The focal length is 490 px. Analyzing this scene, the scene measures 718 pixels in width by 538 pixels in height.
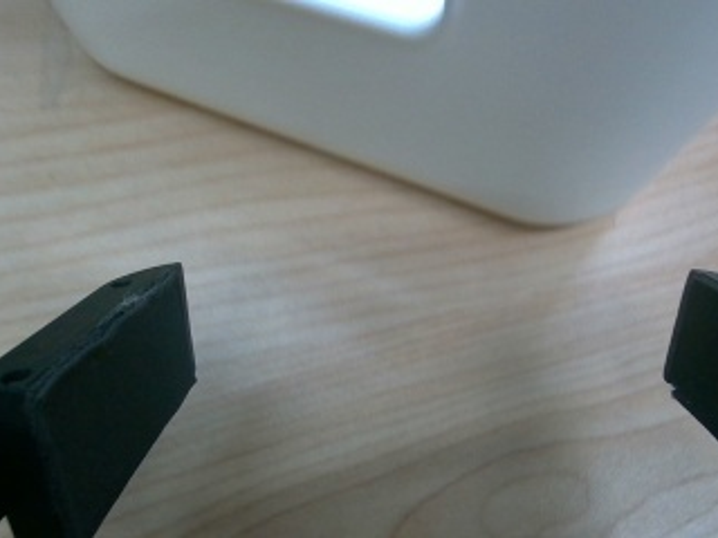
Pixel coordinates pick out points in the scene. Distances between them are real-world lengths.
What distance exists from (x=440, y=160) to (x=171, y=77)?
0.264 ft

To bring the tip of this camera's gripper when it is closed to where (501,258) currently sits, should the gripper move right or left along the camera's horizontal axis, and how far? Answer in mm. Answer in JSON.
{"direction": "right", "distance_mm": 23}

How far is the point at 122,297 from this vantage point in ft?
0.243

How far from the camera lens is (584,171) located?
10.6cm

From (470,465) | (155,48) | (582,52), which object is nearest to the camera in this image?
(582,52)

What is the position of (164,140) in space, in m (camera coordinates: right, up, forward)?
(-0.058, 0.039, 0.150)

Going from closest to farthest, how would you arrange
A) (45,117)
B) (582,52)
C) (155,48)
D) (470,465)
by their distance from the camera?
1. (582,52)
2. (470,465)
3. (155,48)
4. (45,117)

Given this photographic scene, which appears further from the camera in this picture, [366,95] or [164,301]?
[366,95]

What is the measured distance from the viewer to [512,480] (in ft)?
0.350

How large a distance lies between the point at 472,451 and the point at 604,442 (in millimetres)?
31

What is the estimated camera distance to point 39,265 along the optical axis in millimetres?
131

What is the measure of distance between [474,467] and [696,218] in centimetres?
9.9

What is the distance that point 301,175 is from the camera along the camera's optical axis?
0.471ft

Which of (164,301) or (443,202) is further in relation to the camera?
(443,202)

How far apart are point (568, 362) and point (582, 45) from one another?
0.244 ft

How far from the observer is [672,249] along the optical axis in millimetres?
133

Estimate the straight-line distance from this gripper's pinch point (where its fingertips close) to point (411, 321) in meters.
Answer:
0.012

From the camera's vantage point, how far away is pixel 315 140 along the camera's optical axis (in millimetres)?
136

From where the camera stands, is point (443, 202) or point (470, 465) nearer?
point (470, 465)

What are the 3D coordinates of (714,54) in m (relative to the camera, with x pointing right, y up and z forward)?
(0.057, 0.034, 0.074)

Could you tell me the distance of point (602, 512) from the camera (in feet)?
0.340

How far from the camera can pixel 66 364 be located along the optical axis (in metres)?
0.059

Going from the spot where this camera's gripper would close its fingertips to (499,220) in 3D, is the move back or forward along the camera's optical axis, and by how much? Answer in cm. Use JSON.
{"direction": "forward", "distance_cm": 2.4}

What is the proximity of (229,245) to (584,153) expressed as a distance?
9.0cm

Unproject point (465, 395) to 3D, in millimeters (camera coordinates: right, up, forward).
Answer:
(26, -30, 115)

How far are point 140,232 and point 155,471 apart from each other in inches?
2.47

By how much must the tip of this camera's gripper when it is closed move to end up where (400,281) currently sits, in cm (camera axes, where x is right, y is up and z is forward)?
(-0.4, 0.4, 1.5)
